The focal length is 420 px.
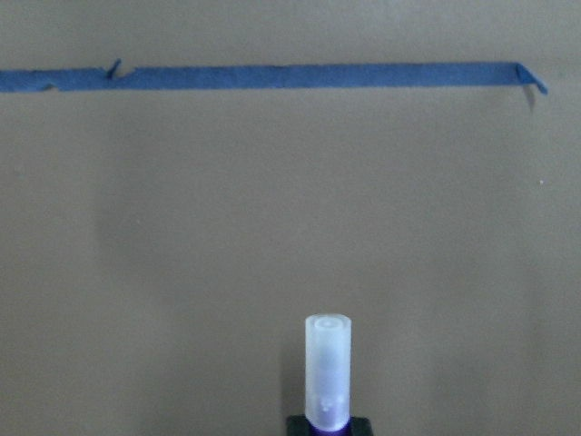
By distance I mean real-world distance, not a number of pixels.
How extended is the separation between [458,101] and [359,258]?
8.2 centimetres

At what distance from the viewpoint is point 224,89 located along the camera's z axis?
0.189m

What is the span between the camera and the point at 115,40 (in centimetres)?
19.0

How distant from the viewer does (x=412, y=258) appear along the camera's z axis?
0.625 ft

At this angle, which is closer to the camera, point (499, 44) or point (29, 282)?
point (499, 44)

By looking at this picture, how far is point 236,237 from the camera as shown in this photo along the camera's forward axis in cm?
19.5

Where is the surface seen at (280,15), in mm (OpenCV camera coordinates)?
(-5, -89, 185)

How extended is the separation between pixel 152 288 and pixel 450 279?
0.138m

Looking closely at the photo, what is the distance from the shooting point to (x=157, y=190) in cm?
19.5

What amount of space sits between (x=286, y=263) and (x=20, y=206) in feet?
0.426

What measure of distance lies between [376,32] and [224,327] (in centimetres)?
15.0

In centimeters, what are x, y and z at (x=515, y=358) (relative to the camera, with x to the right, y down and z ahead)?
(10.2, 6.5, 19.1)

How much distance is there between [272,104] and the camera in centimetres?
18.9

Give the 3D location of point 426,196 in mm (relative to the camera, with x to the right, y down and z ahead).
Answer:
(60, -9, 188)

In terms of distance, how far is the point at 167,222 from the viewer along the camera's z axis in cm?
19.6

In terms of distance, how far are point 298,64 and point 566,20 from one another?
0.116 meters

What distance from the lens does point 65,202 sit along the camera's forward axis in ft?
0.650

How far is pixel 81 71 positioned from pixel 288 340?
0.514 ft

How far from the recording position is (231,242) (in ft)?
0.640
